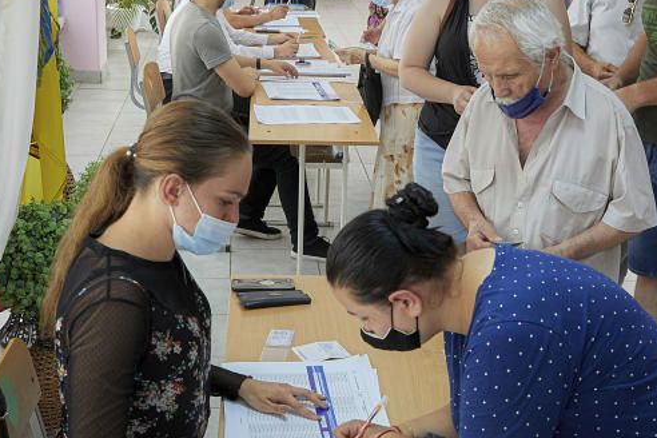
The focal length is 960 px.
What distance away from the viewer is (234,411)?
6.86ft

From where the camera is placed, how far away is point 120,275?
181cm

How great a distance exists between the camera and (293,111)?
4452 millimetres

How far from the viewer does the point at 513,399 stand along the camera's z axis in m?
1.41

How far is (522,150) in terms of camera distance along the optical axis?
2571 millimetres

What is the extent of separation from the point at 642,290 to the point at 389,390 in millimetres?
1629

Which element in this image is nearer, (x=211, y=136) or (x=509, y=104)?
(x=211, y=136)

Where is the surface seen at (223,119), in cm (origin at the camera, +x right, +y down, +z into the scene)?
(-21, -20, 199)

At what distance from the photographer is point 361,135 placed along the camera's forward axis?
4090 mm

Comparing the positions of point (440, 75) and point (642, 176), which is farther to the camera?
point (440, 75)

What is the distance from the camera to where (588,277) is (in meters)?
1.55

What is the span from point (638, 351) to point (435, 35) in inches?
84.1

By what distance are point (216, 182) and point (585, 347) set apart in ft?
2.72

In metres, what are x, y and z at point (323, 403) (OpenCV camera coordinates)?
(-0.01, 0.40, 2.06)

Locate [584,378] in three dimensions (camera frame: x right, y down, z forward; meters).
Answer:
(0.39, 0.25, 1.47)

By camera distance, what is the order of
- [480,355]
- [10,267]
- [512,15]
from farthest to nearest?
1. [10,267]
2. [512,15]
3. [480,355]

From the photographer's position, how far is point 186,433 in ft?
6.48

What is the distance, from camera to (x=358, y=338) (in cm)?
236

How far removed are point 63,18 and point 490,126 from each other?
21.6ft

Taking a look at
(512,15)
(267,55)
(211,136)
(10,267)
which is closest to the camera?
(211,136)

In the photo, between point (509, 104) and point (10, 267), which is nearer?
point (509, 104)

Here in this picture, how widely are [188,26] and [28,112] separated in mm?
1788

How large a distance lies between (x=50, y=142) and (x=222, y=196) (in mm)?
1729
